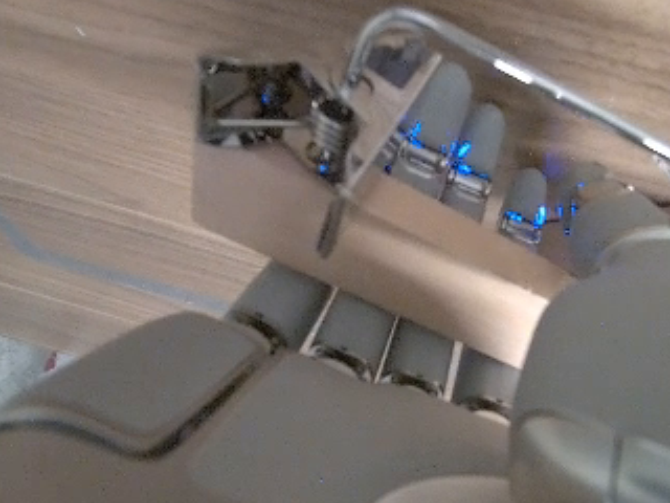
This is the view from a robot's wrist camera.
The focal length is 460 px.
(1) the camera and the surface at (53, 1) less than 150mm apart? True or false?
Solution: false
(2) I'm trying to tell which is farther from the camera, the surface at (82, 22) or the surface at (197, 239).
Solution: the surface at (197, 239)
(3) Give the depth of the surface at (447, 26) relative to the camera. Roughly is fine.
Solution: approximately 137mm
(4) For this image, determine the depth of the surface at (158, 313). Roughly is fine.
Solution: approximately 421mm
(5) How far does the surface at (143, 170) lie from the point of view of this shot? Roughly is fine.
Solution: approximately 259mm
(6) How far away does the surface at (45, 336) sit from the point where this was shot? Roughly is fine.
Solution: approximately 591mm
(7) Please estimate how far the surface at (45, 336) lies from the surface at (197, 239). Roughly is fine.
Solution: approximately 386mm
(8) Checking: how far is the surface at (447, 26) from the surface at (53, 1)? Roughly is fine.
Solution: approximately 140mm
